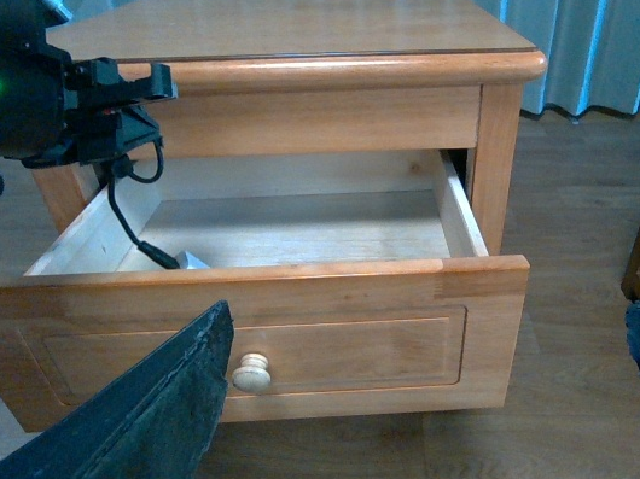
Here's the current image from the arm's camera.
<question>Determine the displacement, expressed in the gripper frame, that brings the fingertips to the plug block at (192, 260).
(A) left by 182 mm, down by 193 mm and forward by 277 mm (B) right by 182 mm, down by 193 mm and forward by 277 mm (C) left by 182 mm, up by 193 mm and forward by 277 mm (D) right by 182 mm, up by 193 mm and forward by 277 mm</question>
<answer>A</answer>
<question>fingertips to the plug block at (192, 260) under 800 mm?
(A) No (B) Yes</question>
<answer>B</answer>
